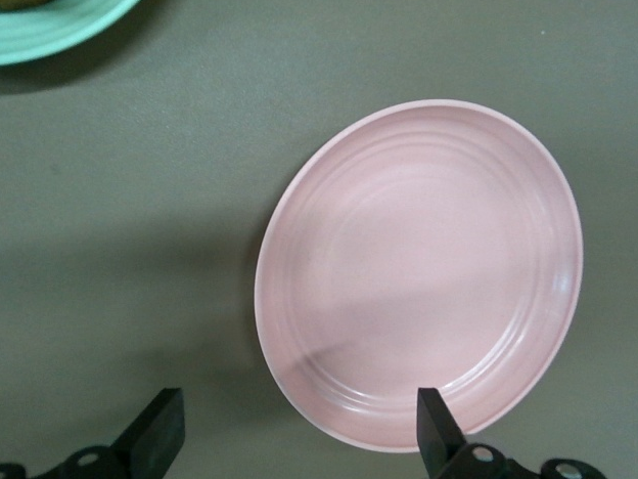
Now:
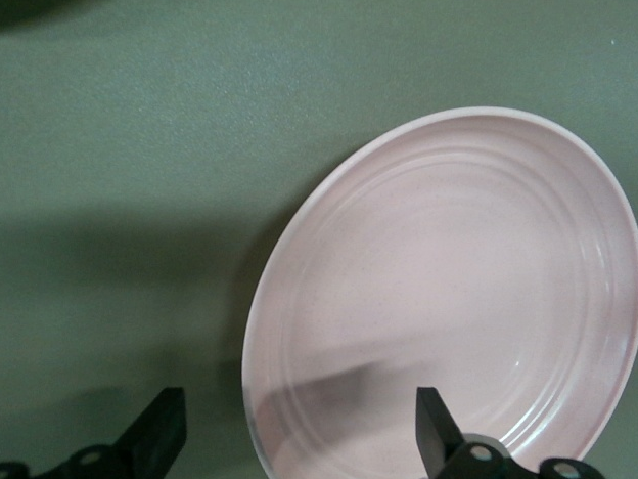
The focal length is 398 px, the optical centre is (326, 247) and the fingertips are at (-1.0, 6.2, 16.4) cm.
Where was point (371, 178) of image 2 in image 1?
[342, 163]
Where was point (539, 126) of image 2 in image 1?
[473, 111]
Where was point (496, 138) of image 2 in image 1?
[442, 122]
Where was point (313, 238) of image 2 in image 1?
[297, 223]
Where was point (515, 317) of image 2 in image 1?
[478, 268]
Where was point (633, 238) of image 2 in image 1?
[567, 195]
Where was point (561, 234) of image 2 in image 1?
[510, 196]
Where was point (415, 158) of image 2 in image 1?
[376, 144]
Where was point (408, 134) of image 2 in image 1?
[364, 127]
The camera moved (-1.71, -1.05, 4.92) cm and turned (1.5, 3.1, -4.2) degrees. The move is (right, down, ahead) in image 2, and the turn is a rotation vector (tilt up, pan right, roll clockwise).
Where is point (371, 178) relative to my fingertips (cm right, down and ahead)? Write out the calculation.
Match in image 1: (342, 163)
Lens distortion: small
Without the rotation = (342, 163) rotated by (-1.5, -3.1, 4.2) degrees = (326, 175)
Parallax in x = 326 - 371 = -45 px
Pixels from centre = 326 - 326 = 0 px
Depth = (focal length · move right - pixels from centre · move ahead) / parallax = (398 · (-1.71) - 0 · 4.92) / (-45) = (-680.58 - 0) / (-45) = -680.58 / (-45) = 15.1 cm
Right of the camera = (x - centre x) · depth / focal length = (371 - 326) · 15.1 / 398 = 1.7 cm
Down from the camera = (y - centre y) · depth / focal length = (178 - 247) · 15.1 / 398 = -2.6 cm
Offset = (right, down, depth) - fingertips = (1.7, -2.6, 15.1) - (-1.0, 6.2, 16.4) = (2.7, -8.8, -1.3) cm
Would the fingertips close on that exact spot? no
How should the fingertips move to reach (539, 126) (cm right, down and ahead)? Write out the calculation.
Match in image 1: (473, 111)
Lens distortion: small
Without the rotation = (473, 111) rotated by (-1.5, -3.1, 4.2) degrees = (457, 135)
Parallax in x = 457 - 539 = -82 px
Pixels from centre = 457 - 326 = 131 px
Depth = (focal length · move right - pixels from centre · move ahead) / parallax = (398 · (-1.71) - 131 · 4.92) / (-82) = (-680.58 - 644.52) / (-82) = -1325.1 / (-82) = 16.2 cm
Right of the camera ≈ 8.8 cm
Down from the camera ≈ -5.0 cm
Offset = (right, down, depth) - fingertips = (8.8, -5.0, 16.2) - (-1.0, 6.2, 16.4) = (9.8, -11.2, -0.2) cm
Would the fingertips close on that exact spot? no
